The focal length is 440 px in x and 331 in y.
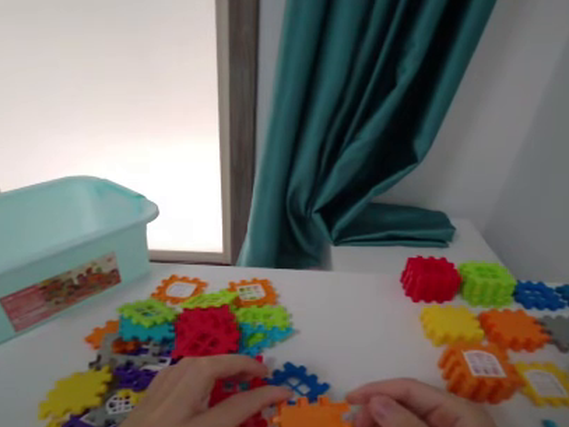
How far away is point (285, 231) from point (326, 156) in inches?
12.42

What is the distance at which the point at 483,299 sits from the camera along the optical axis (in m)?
0.517

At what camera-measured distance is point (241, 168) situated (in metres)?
1.156

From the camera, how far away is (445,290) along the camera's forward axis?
51.2cm

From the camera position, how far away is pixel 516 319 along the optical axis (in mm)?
478

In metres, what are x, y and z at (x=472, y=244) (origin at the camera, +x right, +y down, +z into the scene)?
(0.490, 0.106, 1.157)

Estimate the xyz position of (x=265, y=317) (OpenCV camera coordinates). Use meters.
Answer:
(-0.020, 0.146, 0.484)

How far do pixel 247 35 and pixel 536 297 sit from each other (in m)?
0.830

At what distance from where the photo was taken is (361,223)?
1131 mm

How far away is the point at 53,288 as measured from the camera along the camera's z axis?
448 mm

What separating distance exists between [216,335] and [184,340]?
0.099ft

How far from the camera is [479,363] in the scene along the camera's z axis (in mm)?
404

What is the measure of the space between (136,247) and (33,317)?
13.3cm

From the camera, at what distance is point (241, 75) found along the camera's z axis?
0.966m

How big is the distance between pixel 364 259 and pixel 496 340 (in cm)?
56.2

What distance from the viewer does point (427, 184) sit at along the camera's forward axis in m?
1.186

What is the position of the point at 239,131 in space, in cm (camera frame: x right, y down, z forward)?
(-11.4, -27.3, 106.8)
